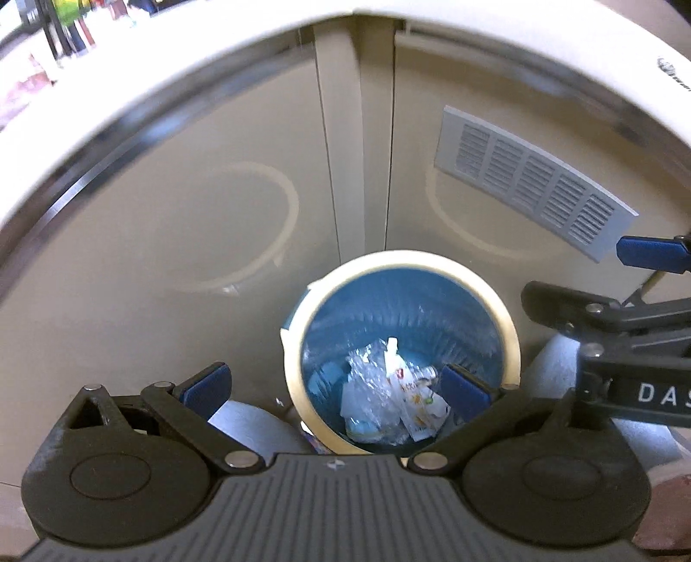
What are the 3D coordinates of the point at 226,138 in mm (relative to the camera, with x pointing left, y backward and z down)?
(95, -238, -124)

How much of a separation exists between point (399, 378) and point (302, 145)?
406mm

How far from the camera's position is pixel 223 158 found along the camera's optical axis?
247mm

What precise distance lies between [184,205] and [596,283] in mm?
445

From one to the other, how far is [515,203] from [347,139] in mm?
217

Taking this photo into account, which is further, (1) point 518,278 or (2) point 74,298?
(1) point 518,278

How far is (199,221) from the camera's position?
26.3 centimetres

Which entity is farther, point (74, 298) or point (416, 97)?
point (416, 97)

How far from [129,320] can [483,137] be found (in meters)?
0.386

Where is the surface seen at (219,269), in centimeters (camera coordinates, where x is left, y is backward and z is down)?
(12.4, -31.5, -1.8)

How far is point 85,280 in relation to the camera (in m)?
0.189

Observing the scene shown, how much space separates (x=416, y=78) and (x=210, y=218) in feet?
0.825

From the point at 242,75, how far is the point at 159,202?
0.122m

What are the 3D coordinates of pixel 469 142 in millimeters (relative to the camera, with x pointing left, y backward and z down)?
(-139, -299, -155)

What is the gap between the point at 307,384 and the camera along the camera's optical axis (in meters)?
0.382

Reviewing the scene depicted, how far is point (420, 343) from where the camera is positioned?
22.73 inches

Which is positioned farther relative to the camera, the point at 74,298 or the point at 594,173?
the point at 594,173

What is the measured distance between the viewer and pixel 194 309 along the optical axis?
12.25 inches

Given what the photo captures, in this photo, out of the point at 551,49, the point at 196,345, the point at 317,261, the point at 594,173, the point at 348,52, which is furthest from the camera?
the point at 317,261

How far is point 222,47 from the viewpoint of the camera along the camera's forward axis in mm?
173

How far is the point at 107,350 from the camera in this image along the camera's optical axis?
23.2 centimetres

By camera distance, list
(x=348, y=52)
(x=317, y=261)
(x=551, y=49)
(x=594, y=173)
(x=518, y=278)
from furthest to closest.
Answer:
(x=317, y=261)
(x=518, y=278)
(x=348, y=52)
(x=594, y=173)
(x=551, y=49)

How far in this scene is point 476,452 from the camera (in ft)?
0.205
